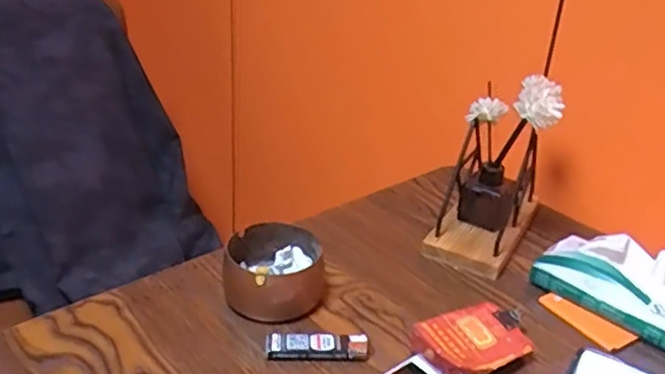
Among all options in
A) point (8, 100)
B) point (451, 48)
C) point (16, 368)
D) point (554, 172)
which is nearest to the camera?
point (16, 368)

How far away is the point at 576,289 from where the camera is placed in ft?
1.99

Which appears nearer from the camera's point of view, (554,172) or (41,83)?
(554,172)

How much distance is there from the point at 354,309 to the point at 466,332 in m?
0.11

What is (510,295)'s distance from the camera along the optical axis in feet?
2.06

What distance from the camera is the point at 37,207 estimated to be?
1.02 meters

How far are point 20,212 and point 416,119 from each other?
3.739 feet

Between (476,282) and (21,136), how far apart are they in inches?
27.10

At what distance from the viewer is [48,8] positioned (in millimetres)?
1001

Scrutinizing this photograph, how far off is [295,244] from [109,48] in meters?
0.62

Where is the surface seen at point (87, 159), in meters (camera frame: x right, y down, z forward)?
(-0.373, -0.042, 1.019)

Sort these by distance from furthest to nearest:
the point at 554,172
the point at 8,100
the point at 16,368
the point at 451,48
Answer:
the point at 451,48 → the point at 8,100 → the point at 554,172 → the point at 16,368

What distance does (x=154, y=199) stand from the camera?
1108mm

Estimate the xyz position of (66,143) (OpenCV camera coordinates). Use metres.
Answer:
(-0.392, -0.064, 0.986)

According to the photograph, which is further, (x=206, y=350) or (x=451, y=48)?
(x=451, y=48)

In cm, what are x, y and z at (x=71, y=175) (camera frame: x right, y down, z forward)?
(-39.8, -1.7, 101.9)

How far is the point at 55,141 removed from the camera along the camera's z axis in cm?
98.0

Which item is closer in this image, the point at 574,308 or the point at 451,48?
the point at 574,308

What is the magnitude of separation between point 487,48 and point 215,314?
1.41 metres

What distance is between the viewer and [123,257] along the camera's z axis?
1.03m

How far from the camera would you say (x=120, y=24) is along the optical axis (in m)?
1.11

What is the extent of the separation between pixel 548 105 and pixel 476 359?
0.806ft

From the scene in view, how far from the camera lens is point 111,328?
55.1cm
